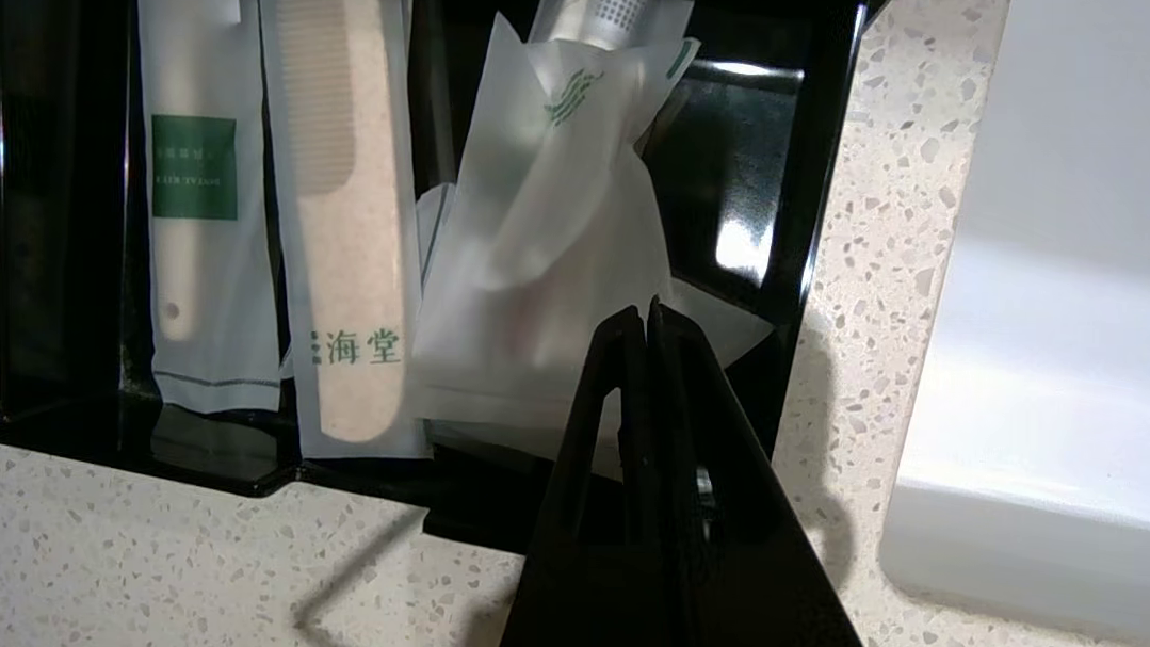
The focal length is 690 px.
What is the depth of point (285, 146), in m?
0.182
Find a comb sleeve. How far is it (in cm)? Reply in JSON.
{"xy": [349, 240], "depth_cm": 18.1}
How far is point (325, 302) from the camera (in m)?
0.184
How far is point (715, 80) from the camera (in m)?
0.189
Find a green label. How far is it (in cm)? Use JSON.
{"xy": [194, 187], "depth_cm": 19.6}
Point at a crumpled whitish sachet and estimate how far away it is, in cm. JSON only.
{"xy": [546, 272], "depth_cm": 16.2}
